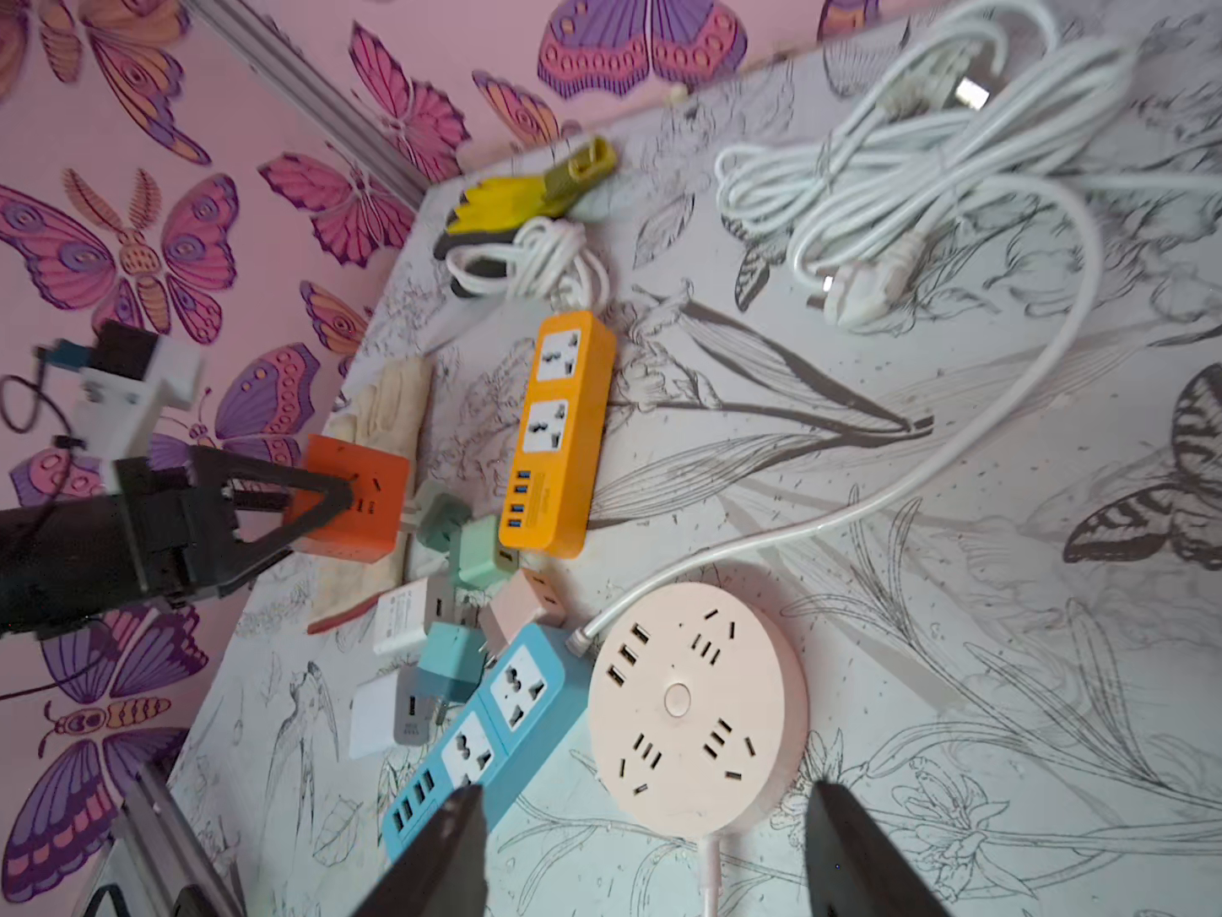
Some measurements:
Find the depth of the blue rectangular power strip. Not visible? Then just say "null".

0.333 meters

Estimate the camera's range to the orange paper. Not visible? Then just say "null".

null

Give a pixel on an orange rectangular power strip, and its distance along the optical axis in m. Not visible? Then just say "null".

(559, 428), 0.378 meters

Do you know how wide the pale peach round socket hub is? Not visible? Then just say "null".

0.111 meters

